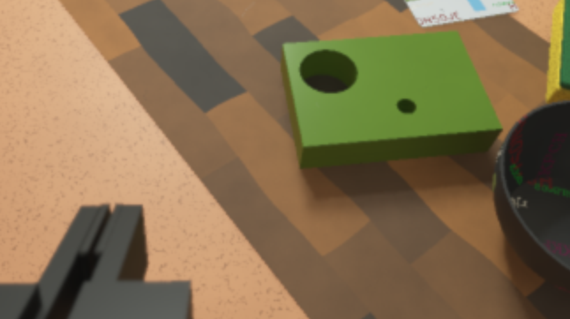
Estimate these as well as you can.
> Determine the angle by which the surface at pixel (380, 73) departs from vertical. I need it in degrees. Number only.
90
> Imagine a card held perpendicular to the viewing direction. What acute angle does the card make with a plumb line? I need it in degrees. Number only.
58
